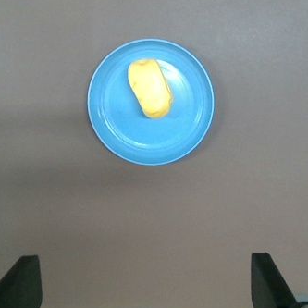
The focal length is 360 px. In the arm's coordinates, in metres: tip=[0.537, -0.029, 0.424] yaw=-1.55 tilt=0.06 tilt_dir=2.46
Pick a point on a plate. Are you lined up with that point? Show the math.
Plate: at (186, 129)
Where the gripper would land: (170, 125)
Error right in the image ≈ 0.026 m
Error up in the image ≈ -0.006 m
Image right, in the arm's axes = (cos(yaw), sin(yaw)) = (cos(-1.55), sin(-1.55)) = (0.021, -1.000)
Image up, in the arm's axes = (-sin(yaw), cos(yaw)) = (1.000, 0.021)
Move = error right × image right + error up × image up = 0.026 × (0.021, -1.000) + (-0.006) × (1.000, 0.021) = (-0.005, -0.026) m
Target = tip + move = (0.537, -0.029) + (-0.005, -0.026) = (0.532, -0.055) m
Length of the move = √((-0.005)² + (-0.026)²) = 0.026 m
Lined up (within 0.02 m)? 0.026 ≥ 0.02, so no
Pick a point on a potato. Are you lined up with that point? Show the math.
Potato: at (149, 87)
Where the gripper would land: (170, 125)
Error right in the image ≈ -0.028 m
Error up in the image ≈ 0.064 m
Image right, in the arm's axes = (cos(yaw), sin(yaw)) = (cos(-1.55), sin(-1.55)) = (0.021, -1.000)
Image up, in the arm's axes = (-sin(yaw), cos(yaw)) = (1.000, 0.021)
Move = error right × image right + error up × image up = -0.028 × (0.021, -1.000) + 0.064 × (1.000, 0.021) = (0.063, 0.029) m
Target = tip + move = (0.537, -0.029) + (0.063, 0.029) = (0.600, 0.000) m
Length of the move = √(0.063² + 0.029²) = 0.069 m
Lined up (within 0.02 m)? 0.069 ≥ 0.02, so no
